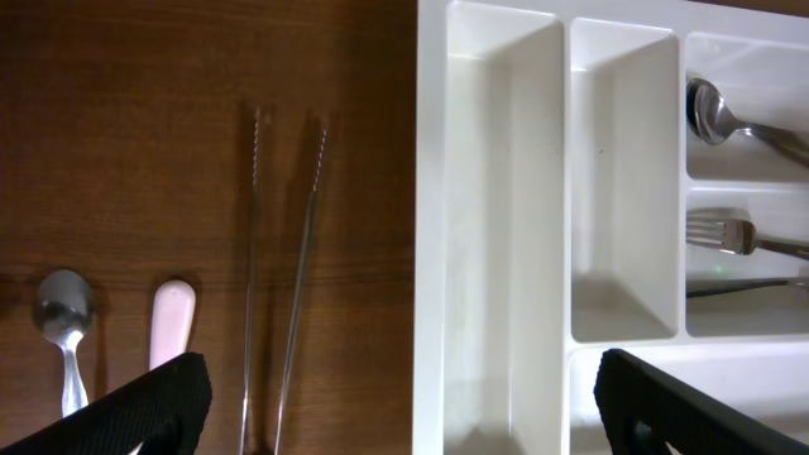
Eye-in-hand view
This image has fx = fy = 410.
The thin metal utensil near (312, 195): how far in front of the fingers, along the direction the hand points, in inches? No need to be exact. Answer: 7 inches
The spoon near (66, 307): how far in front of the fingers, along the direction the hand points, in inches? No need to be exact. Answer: 5 inches
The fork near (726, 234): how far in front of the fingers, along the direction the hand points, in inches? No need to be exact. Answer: 8 inches
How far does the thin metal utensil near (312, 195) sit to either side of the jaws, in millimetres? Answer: left 58 millimetres
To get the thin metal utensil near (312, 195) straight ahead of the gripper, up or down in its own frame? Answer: down
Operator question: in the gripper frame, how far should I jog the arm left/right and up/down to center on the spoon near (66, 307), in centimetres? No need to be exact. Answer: left 19 centimetres; down 7 centimetres
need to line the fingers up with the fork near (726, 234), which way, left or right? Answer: right
